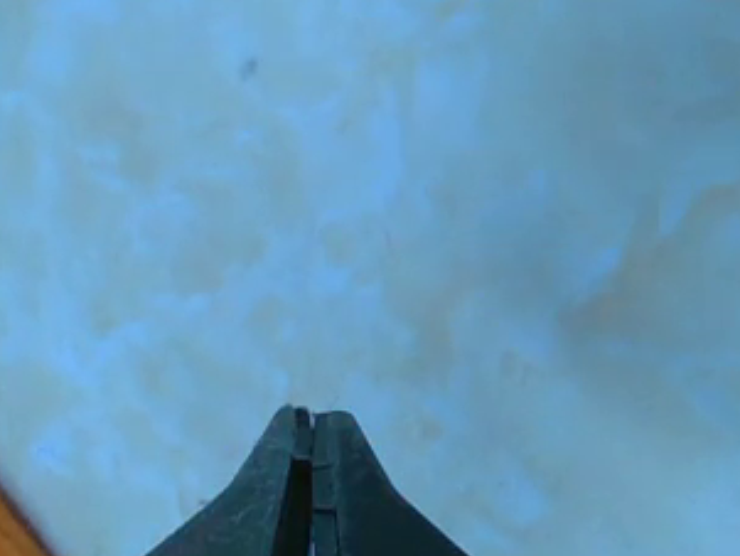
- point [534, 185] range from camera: 20.5 centimeters
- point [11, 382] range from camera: 29.3 centimeters
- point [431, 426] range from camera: 22.6 centimeters
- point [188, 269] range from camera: 25.2 centimeters
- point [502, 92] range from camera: 20.5 centimeters
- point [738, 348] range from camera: 19.0 centimeters
